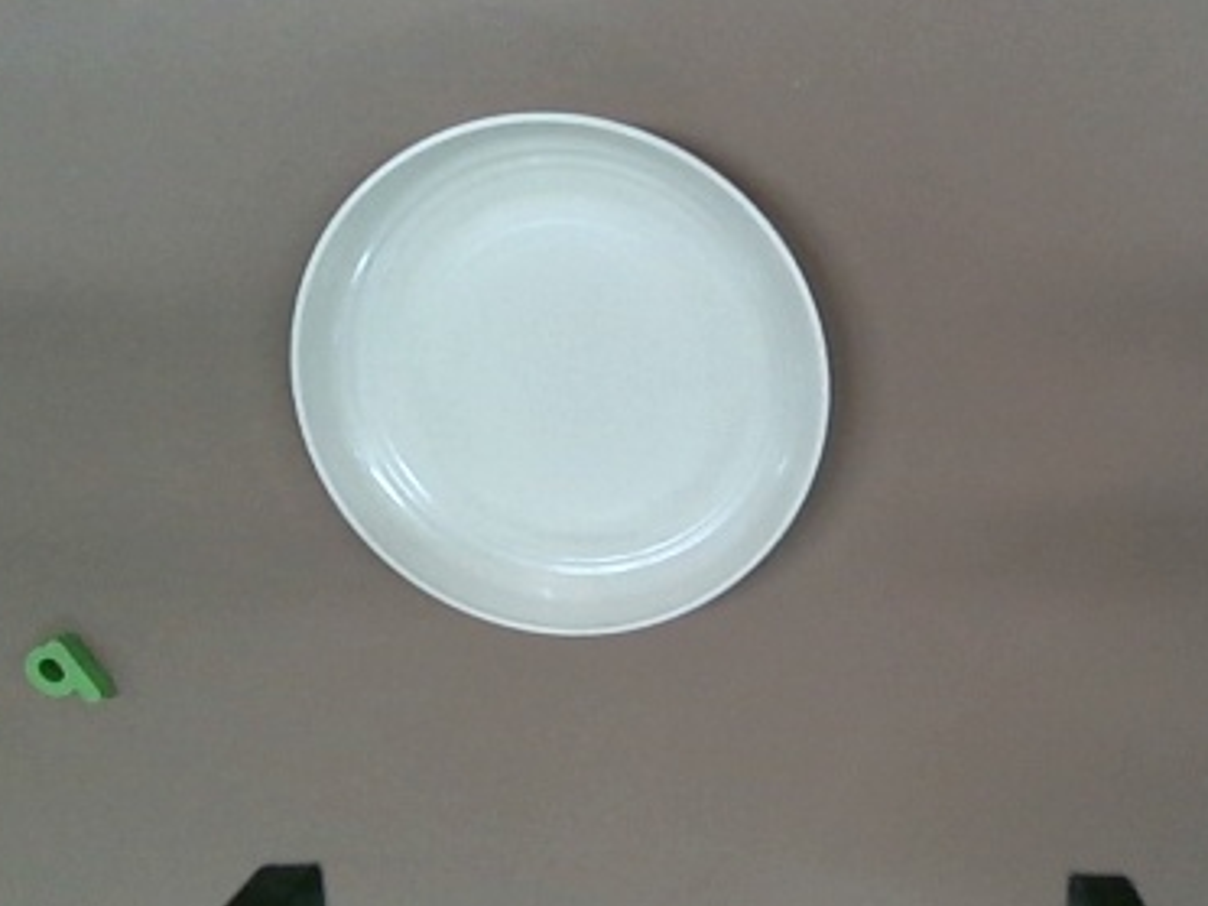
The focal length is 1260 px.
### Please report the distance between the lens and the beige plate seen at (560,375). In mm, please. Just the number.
480

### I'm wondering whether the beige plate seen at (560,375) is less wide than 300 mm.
yes

